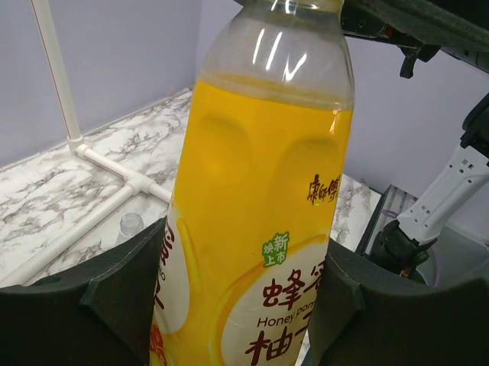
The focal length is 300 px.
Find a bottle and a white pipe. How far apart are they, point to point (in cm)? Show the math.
Bottle: pixel (250, 220), depth ≈ 8.2 cm
White pipe: pixel (31, 267), depth ≈ 48.6 cm
Offset in the image plane ≈ 37.5 cm
Depth offset = 48.6 − 8.2 = 40.4 cm
Total distance = √(offset in the image plane² + depth offset²) = √(37.5² + 40.4²) = 55.1 cm
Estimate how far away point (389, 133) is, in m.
0.811
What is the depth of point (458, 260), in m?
0.728
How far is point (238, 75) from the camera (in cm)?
7.7
